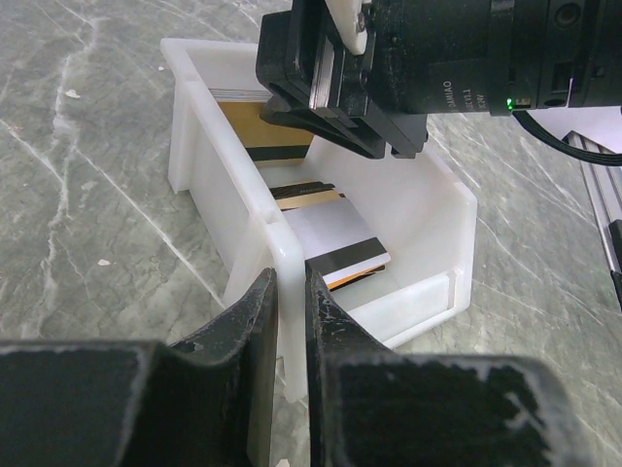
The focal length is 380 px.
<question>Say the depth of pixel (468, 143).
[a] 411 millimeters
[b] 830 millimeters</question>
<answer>[a]</answer>
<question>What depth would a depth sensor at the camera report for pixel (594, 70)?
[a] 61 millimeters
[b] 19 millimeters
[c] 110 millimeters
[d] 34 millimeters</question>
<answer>[c]</answer>
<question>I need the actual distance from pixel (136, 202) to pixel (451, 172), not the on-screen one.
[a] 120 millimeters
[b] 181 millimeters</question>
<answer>[b]</answer>
